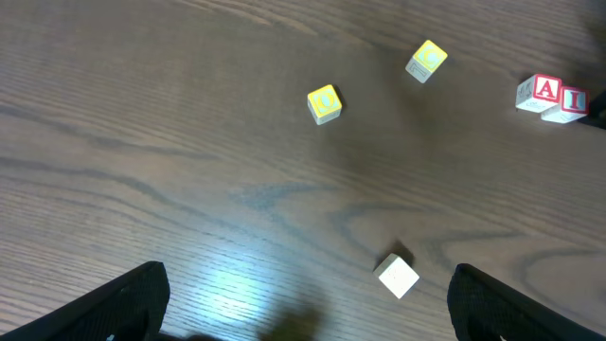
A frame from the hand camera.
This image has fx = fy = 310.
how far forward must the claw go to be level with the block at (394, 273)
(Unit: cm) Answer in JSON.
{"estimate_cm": 16.3}
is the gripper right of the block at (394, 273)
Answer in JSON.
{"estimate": false}
